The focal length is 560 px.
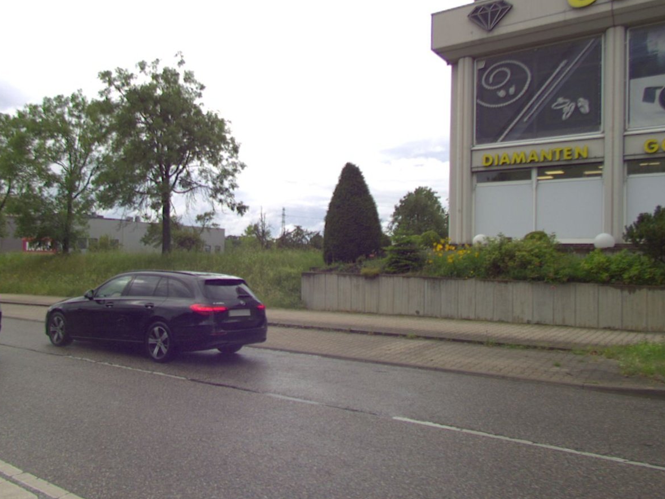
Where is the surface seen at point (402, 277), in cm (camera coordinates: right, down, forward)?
(212, 84, 1805)

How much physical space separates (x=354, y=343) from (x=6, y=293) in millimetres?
6835

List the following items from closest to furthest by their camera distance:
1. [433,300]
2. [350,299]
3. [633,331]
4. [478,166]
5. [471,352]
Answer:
[471,352], [633,331], [433,300], [350,299], [478,166]

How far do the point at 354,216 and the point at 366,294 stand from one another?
3.30m

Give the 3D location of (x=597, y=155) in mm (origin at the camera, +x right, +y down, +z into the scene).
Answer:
(8675, -3029, 20098)

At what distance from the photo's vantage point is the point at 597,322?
14.8 metres

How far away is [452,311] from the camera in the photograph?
1675cm

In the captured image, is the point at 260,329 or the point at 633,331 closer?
the point at 260,329

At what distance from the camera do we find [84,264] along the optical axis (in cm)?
3009

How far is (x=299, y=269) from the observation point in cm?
2204

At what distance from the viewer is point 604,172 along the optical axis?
75.2 feet

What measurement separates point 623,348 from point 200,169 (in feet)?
78.3

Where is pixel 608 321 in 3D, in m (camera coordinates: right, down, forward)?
(6.58, 1.69, 14.73)

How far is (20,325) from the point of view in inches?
276

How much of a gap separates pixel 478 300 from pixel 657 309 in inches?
160

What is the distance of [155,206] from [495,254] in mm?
17230

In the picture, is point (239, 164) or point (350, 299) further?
point (239, 164)

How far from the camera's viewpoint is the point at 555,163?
67.9ft

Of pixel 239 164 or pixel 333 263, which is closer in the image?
pixel 333 263

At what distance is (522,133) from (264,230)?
60.2 metres

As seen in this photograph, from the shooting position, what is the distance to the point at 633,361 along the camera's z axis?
30.0 feet

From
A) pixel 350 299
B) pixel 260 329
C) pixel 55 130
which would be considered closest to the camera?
pixel 260 329

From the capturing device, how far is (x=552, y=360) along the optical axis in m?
10.0
